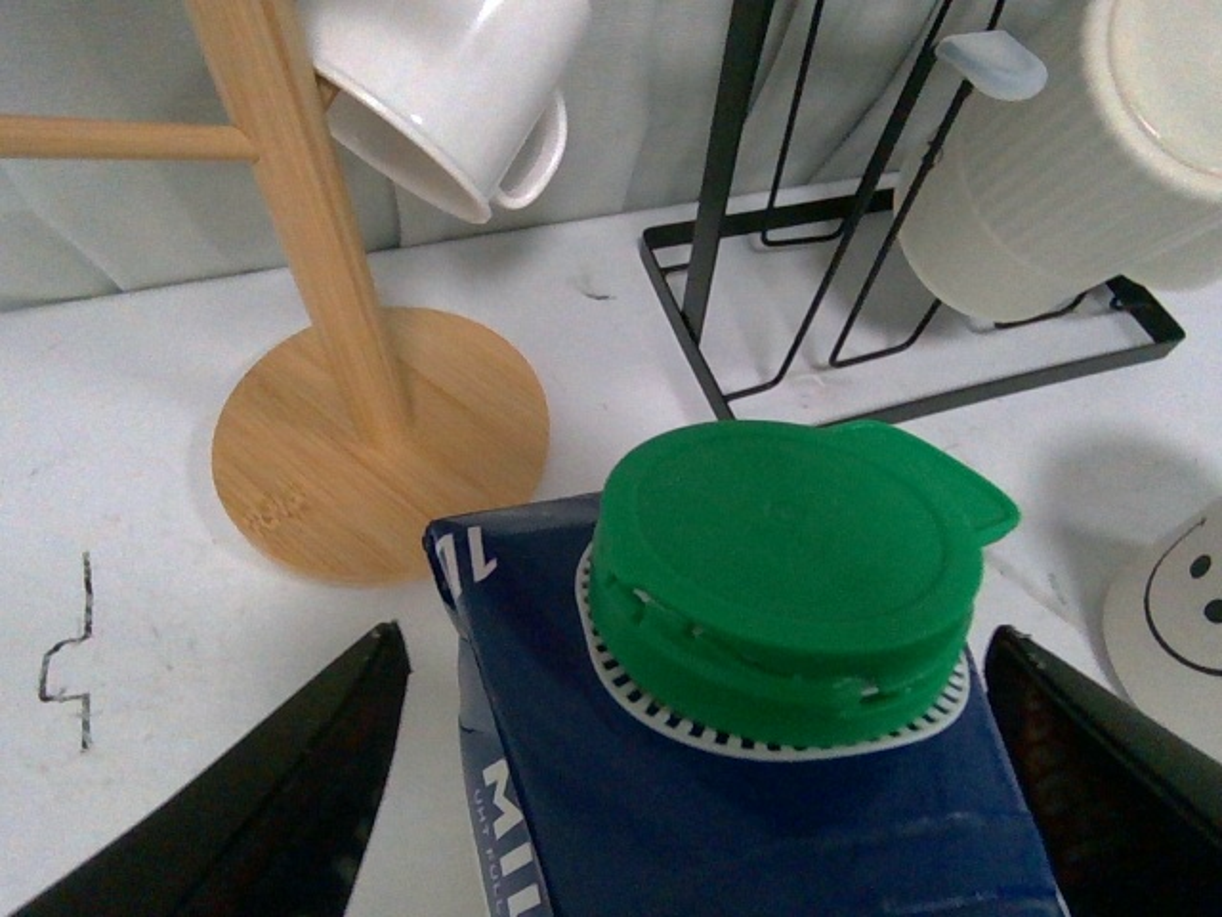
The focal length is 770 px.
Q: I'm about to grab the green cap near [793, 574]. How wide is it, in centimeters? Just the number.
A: 3.1
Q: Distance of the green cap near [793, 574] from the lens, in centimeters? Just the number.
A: 6.0
